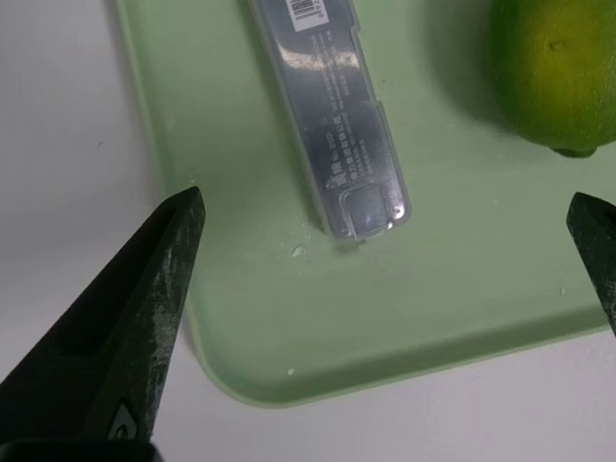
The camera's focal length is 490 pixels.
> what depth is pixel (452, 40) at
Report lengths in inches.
Approximately 7.8 inches
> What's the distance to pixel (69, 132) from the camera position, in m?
Approximately 0.192 metres
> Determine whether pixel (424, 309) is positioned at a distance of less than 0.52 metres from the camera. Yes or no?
Yes
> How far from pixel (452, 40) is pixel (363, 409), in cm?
Approximately 16.8 centimetres
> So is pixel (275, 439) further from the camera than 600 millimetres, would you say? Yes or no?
No
